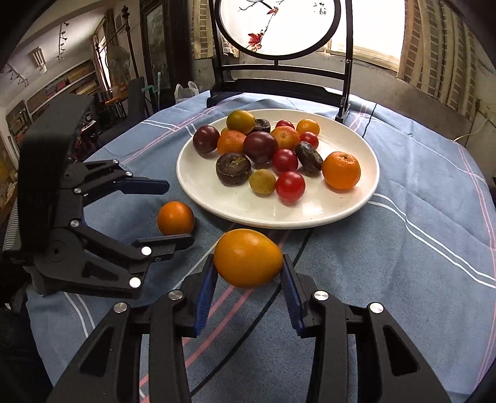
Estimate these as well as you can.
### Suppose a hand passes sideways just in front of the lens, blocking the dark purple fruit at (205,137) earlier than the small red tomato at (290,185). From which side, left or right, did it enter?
left

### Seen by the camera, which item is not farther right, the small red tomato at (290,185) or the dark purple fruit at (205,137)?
the dark purple fruit

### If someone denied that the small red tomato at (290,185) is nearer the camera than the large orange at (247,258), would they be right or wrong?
right

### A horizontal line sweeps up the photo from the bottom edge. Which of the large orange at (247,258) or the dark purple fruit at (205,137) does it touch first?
the large orange

